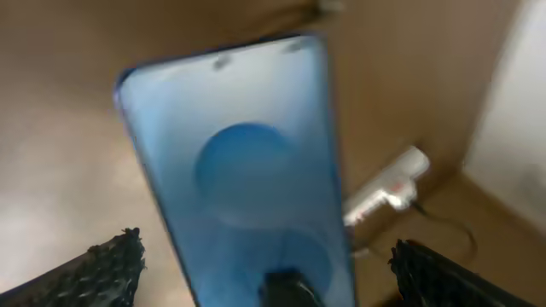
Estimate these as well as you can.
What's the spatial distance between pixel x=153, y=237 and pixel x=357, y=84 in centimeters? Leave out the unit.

28.1

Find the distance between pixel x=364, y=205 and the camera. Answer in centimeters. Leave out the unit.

50.2

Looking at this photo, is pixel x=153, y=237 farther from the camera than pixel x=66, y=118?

yes

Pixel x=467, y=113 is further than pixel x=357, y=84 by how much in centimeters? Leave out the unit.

23.4

